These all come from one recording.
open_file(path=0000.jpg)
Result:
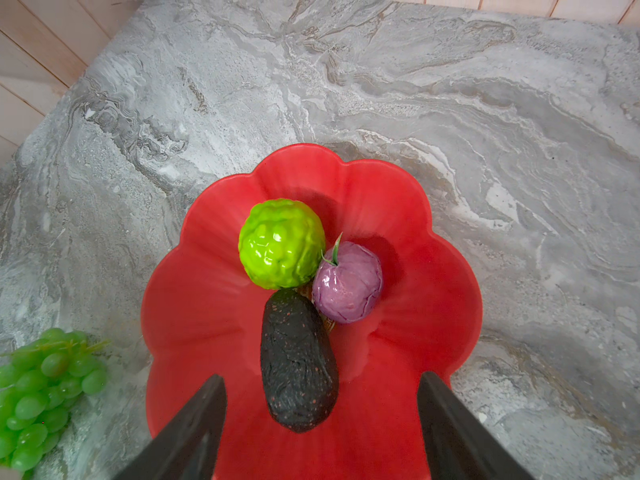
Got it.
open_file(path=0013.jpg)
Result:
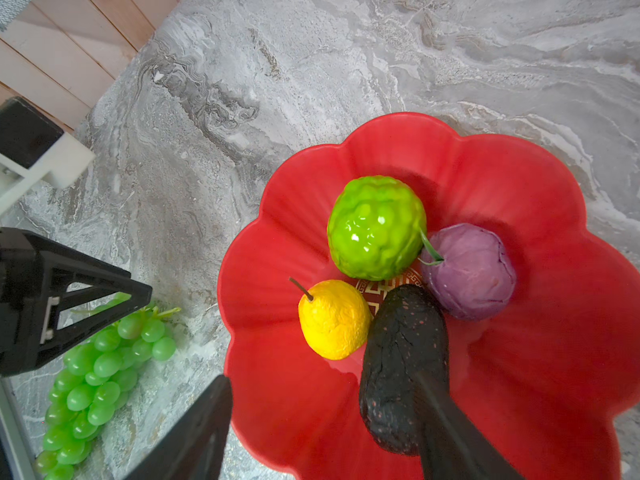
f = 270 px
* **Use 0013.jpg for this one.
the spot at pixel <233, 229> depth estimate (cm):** 28.6
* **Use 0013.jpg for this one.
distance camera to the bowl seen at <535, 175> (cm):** 16.9
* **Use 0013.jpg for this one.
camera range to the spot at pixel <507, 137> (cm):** 17.4
